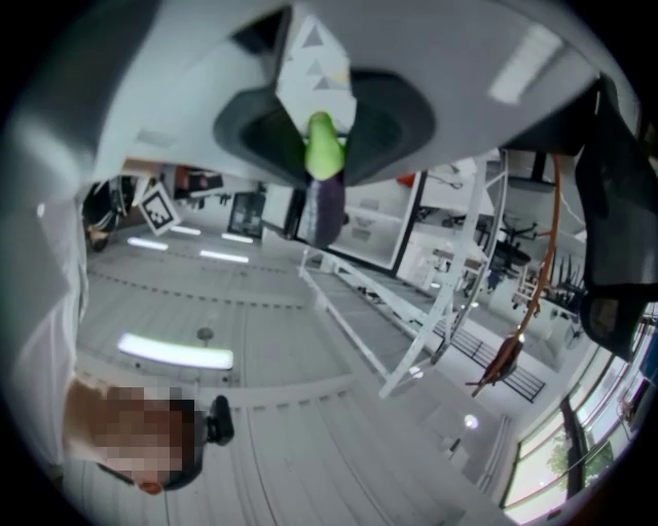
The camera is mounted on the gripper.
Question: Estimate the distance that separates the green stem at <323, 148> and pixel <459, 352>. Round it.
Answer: 6.7 meters.

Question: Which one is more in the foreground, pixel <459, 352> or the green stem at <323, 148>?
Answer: The green stem at <323, 148>.

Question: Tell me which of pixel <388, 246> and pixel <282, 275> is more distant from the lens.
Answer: Pixel <282, 275>.

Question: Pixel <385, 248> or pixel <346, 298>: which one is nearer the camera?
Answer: Pixel <385, 248>.

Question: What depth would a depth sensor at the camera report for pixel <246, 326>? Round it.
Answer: 2.2 meters.

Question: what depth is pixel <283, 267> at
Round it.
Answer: 5.0 meters.

